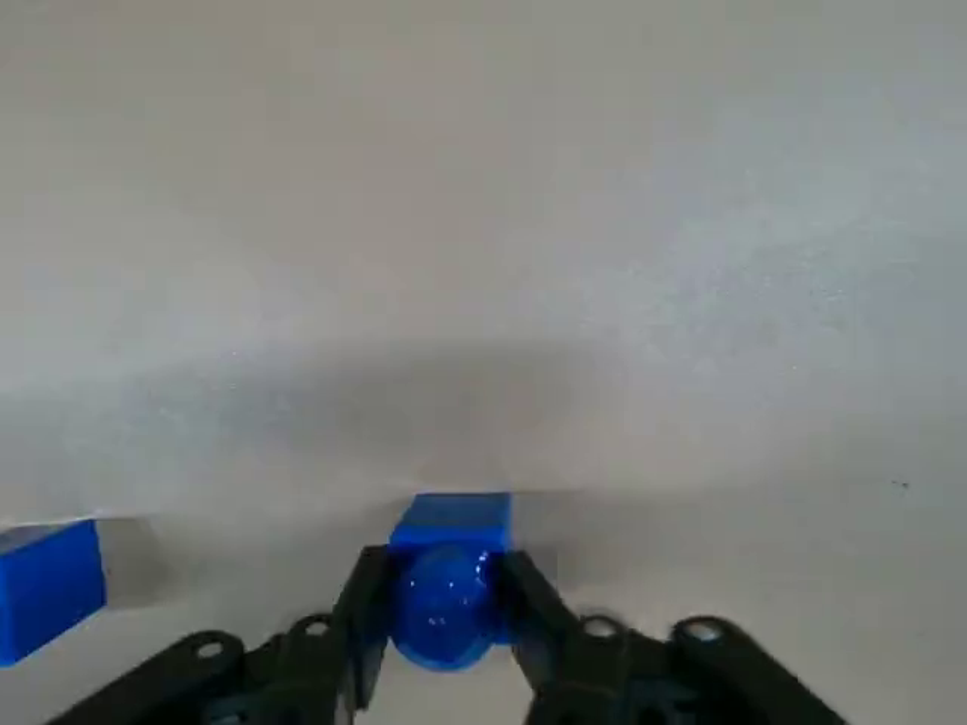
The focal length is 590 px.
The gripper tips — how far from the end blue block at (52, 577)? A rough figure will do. about 13 cm
